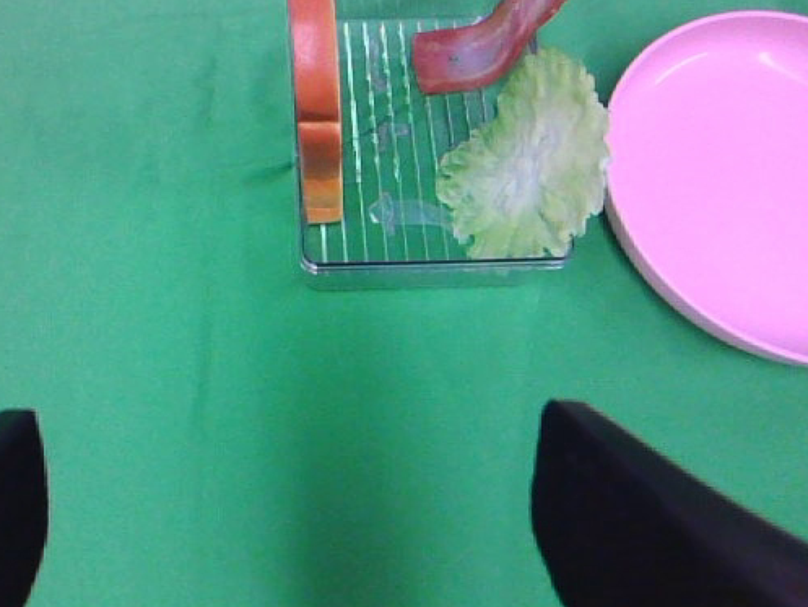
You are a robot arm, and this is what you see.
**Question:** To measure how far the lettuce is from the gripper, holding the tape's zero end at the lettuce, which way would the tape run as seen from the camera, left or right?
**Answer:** left

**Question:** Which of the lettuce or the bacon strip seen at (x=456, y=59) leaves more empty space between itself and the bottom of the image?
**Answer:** the bacon strip

